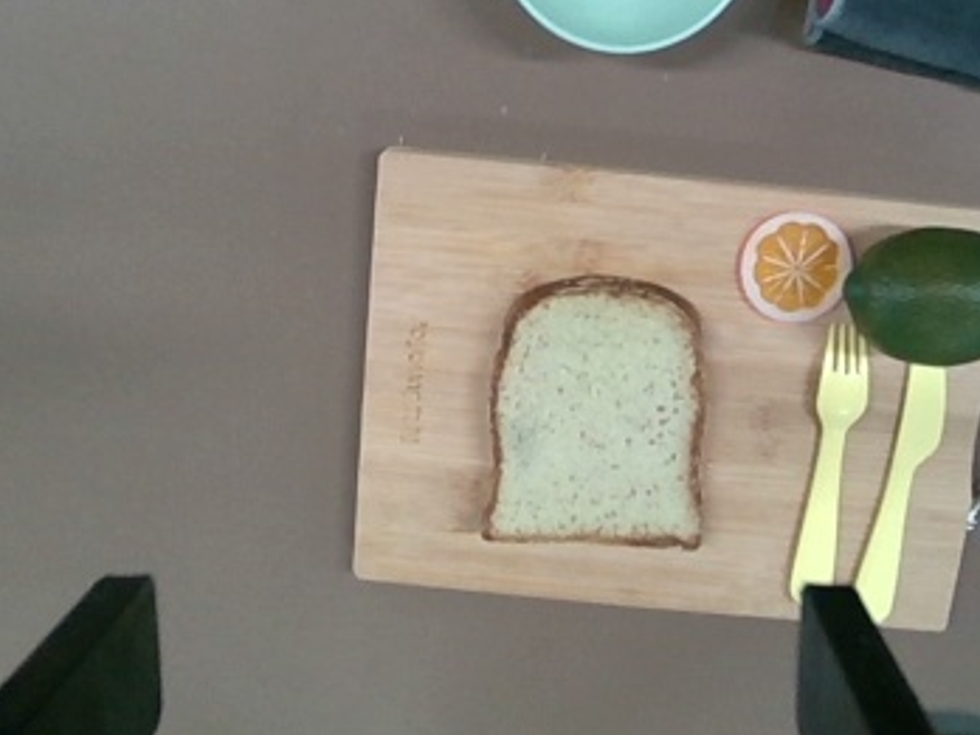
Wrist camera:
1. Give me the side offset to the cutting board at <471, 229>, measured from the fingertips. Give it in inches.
1.2 in to the left
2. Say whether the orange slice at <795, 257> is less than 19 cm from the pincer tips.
No
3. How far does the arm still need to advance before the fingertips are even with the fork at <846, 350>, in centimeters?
Around 38.7 cm
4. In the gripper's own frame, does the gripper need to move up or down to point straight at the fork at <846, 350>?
Down
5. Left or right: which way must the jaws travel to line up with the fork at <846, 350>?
Right
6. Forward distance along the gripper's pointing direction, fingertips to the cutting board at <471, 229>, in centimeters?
Around 39.2 cm
